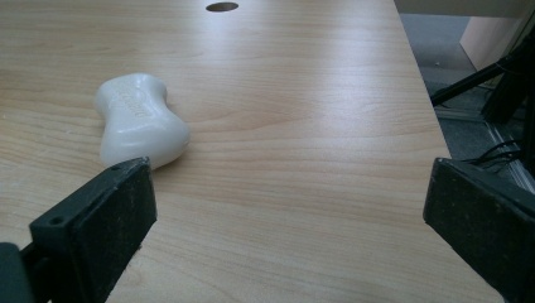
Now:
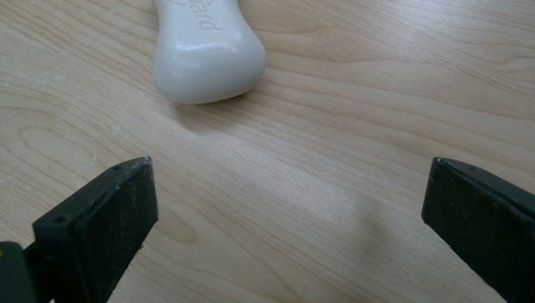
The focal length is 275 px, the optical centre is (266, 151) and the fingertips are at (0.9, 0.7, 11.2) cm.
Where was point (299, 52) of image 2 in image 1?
[218, 129]
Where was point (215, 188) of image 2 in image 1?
[156, 234]
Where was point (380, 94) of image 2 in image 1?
[283, 142]
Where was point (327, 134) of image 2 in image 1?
[246, 175]
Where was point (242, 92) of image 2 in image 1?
[174, 158]
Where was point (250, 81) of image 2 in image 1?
[178, 146]
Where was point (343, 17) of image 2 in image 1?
[248, 104]
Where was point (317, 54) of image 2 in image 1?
[231, 128]
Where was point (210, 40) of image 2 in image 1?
[144, 123]
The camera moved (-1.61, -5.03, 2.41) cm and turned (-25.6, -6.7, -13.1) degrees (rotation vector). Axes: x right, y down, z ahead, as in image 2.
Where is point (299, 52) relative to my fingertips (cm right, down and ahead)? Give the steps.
In image 1: (218, 129)
Lens distortion: small
Without the rotation = (218, 129) rotated by (25.6, 6.7, 13.1) degrees = (269, -15)
Disparity in y = -15 - 52 = -67 px
Pixels from centre = -15 - 151 = -166 px
Depth = (focal length * move down - pixels from centre * move ahead) / disparity = (275 * (-5.03) - (-166) * 2.41) / (-67) = (-1383.25 - (-400.06)) / (-67) = -983.19 / (-67) = 14.7 cm
Right of the camera = (x - centre x) * depth / focal length = (299 - 266) * 14.7 / 275 = 1.8 cm
Down from the camera = (y - centre y) * depth / focal length = (52 - 151) * 14.7 / 275 = -5.3 cm
From the fingertips = (right, down, depth) - fingertips = (1.8, -5.3, 14.7) - (0.9, 0.7, 11.2) = (0.9, -6.0, 3.5) cm
Between the fingers? no
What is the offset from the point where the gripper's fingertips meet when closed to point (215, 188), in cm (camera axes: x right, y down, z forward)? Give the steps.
In image 1: (156, 234)
Lens distortion: small
Without the rotation = (156, 234) rotated by (25.6, 6.7, 13.1) degrees = (192, 86)
Disparity in y = 86 - 188 = -102 px
Pixels from centre = 86 - 151 = -65 px
Depth = (focal length * move down - pixels from centre * move ahead) / disparity = (275 * (-5.03) - (-65) * 2.41) / (-102) = (-1383.25 - (-156.65)) / (-102) = -1226.6 / (-102) = 12.0 cm
Right of the camera = (x - centre x) * depth / focal length = (215 - 266) * 12.0 / 275 = -2.2 cm
Down from the camera = (y - centre y) * depth / focal length = (188 - 151) * 12.0 / 275 = 1.6 cm
From the fingertips = (right, down, depth) - fingertips = (-2.2, 1.6, 12.0) - (0.9, 0.7, 11.2) = (-3.1, 0.9, 0.8) cm
Between the fingers? maybe
